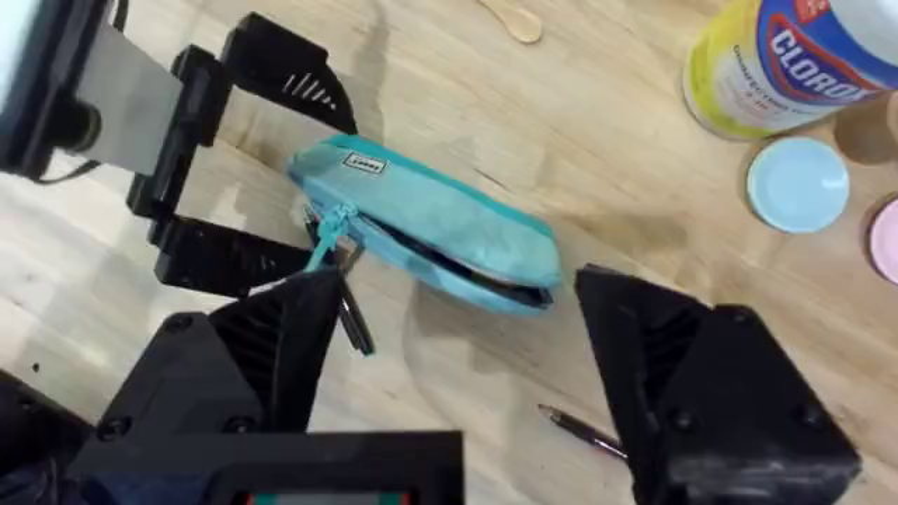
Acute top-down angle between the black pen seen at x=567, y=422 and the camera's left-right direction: 28°
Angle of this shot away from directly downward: 4°
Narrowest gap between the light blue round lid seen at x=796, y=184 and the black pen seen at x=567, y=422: 9 in
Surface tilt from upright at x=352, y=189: 28°
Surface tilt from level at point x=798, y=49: 89°
